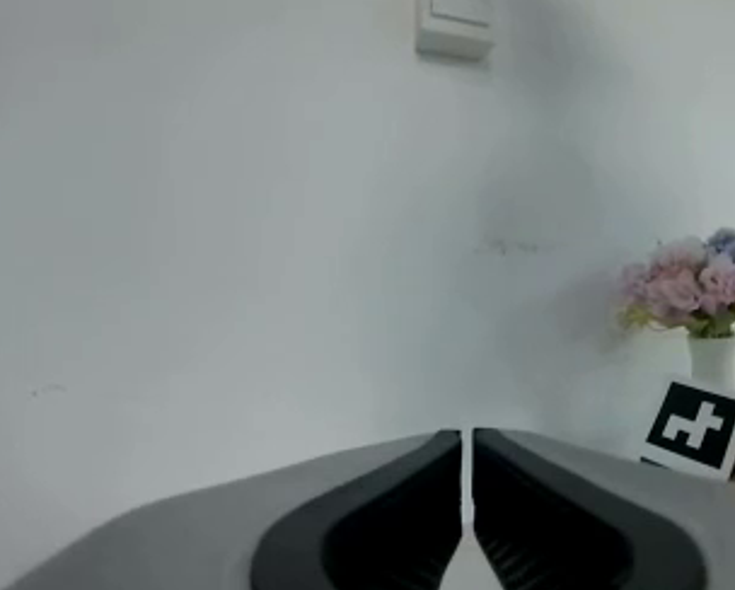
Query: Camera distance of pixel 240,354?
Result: 36.0 cm.
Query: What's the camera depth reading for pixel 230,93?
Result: 35.1 cm.
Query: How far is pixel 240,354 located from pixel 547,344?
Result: 32.3 cm.
